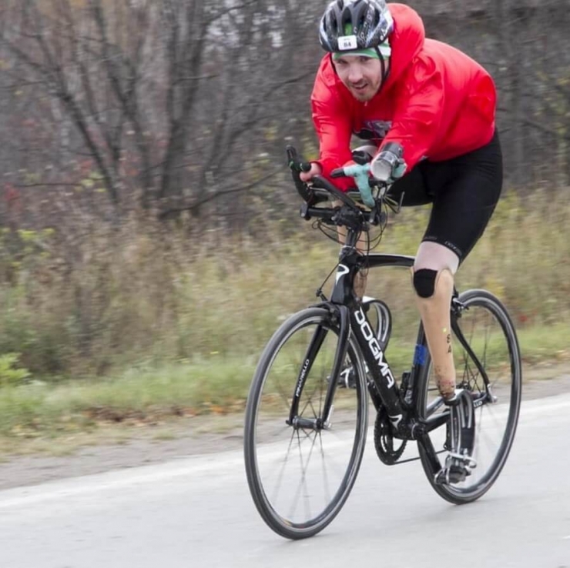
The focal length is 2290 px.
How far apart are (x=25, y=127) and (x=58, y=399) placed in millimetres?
9685

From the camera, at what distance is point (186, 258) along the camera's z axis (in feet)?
64.8

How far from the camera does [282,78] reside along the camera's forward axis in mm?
24344

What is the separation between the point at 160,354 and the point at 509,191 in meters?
10.3

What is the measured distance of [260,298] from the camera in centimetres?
1844

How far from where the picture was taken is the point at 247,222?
79.0 ft

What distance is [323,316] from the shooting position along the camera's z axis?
859 centimetres

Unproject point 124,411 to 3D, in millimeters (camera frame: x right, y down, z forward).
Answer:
(-963, 764, 13719)

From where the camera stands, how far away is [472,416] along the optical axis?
10.1 meters

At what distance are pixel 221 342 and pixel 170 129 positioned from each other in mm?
7168

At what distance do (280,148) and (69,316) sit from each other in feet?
25.6

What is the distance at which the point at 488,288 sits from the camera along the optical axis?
66.0 feet

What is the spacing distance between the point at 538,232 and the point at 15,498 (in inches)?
500

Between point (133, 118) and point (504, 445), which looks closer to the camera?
point (504, 445)

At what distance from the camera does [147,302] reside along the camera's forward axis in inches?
706

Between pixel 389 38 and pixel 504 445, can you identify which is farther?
pixel 504 445

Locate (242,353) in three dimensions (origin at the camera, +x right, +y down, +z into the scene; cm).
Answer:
(-31, 51, 1680)

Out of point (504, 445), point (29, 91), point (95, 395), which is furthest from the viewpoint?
point (29, 91)

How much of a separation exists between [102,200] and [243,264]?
2732 millimetres

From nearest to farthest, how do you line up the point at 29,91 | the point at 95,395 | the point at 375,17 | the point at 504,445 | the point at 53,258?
the point at 375,17 → the point at 504,445 → the point at 95,395 → the point at 53,258 → the point at 29,91

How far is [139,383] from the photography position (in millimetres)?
14609

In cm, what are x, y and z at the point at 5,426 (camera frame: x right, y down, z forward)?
(-158, 81, 1291)

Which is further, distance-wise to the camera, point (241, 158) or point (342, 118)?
point (241, 158)
